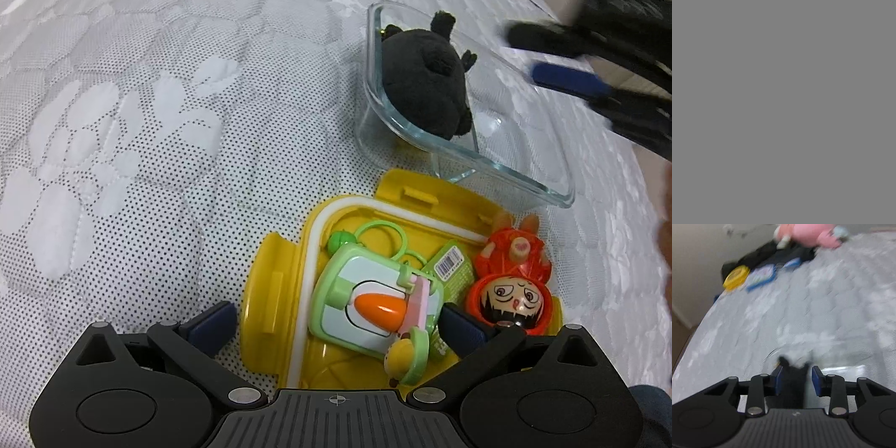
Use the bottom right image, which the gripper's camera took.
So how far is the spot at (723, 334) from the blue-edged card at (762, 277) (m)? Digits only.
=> 0.305
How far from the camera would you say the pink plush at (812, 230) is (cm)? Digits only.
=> 64.8
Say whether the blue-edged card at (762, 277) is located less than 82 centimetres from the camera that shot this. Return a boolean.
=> True
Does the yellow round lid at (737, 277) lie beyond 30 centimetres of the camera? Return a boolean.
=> True
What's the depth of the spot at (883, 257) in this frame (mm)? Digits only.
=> 431
